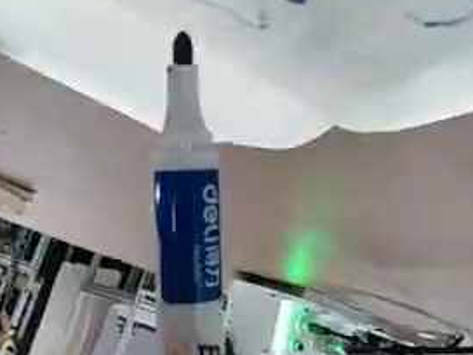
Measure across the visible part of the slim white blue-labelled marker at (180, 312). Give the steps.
Real span ~ 1.3 cm
Opposite edges: (157, 313), (221, 312)
Apparent span = sqrt((221 - 157)**2 + (313 - 312)**2) = 64 px
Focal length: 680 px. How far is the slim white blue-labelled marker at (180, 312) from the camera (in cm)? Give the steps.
Distance = focal length * real span / apparent span = 680 * 1.3 / 64 = 13.8 cm
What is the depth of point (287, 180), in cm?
42.3
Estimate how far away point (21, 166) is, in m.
0.68
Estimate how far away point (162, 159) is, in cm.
13.7
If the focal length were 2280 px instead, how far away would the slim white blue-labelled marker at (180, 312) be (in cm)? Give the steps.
Distance = focal length * real span / apparent span = 2280 * 1.3 / 64 = 46.3 cm
